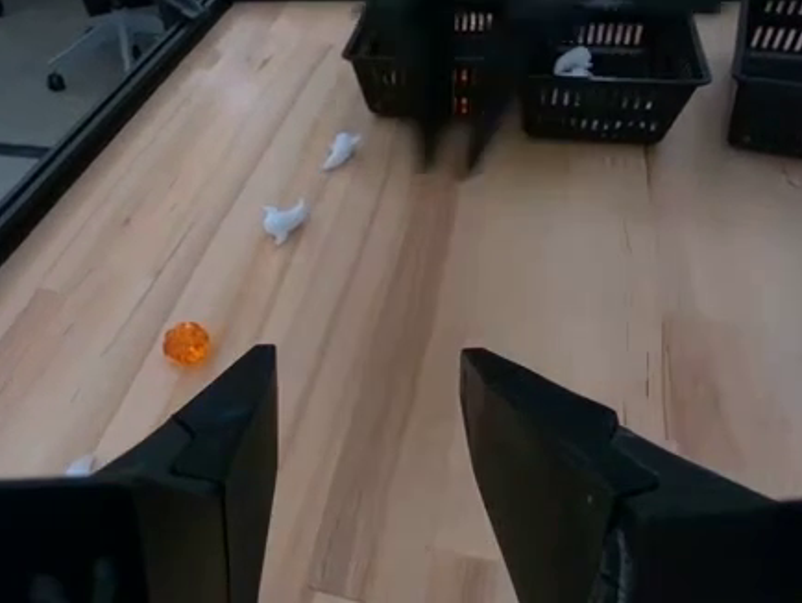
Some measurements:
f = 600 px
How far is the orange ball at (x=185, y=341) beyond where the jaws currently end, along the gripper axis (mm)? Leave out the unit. 181
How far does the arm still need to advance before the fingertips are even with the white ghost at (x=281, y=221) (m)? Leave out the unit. 0.257
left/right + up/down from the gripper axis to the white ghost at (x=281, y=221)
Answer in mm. 47 to the left / 38 down
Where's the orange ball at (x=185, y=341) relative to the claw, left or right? left
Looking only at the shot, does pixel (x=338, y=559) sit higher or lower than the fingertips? lower
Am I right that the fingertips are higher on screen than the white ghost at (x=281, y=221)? no
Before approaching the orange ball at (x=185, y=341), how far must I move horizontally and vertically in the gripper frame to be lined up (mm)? 90 to the left / 81 down
